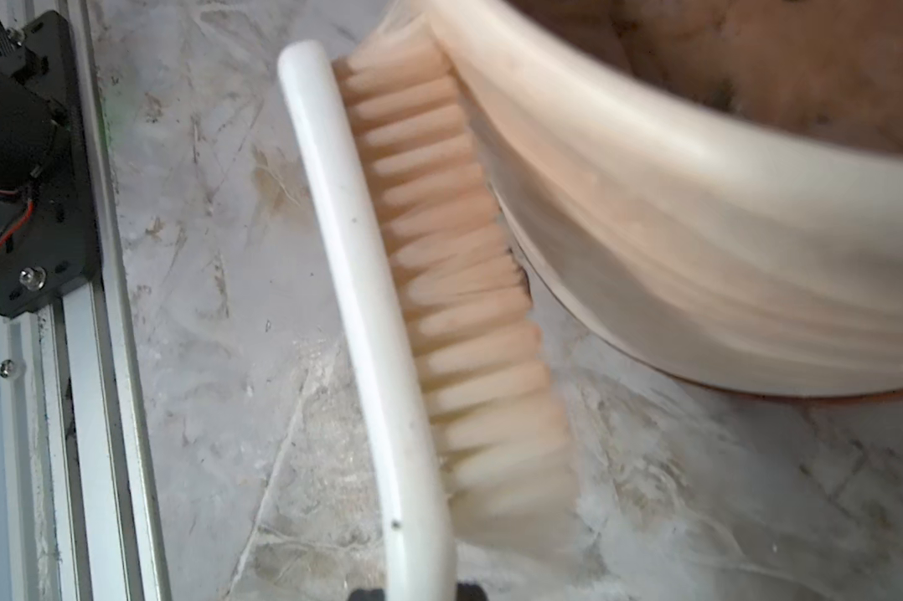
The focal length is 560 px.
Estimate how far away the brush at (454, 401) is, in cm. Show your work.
True size ≈ 3.1 cm
Edges: (363, 415), (551, 388)
Size in pixels = √((551 - 363)² + (415 - 388)²) = 190 px
Distance from the camera = focal length · true size / size in pixels = 560 · 3.1 / 190 = 9.1 cm
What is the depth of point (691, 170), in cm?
6.8
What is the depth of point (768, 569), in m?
0.196
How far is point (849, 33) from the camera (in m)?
0.122
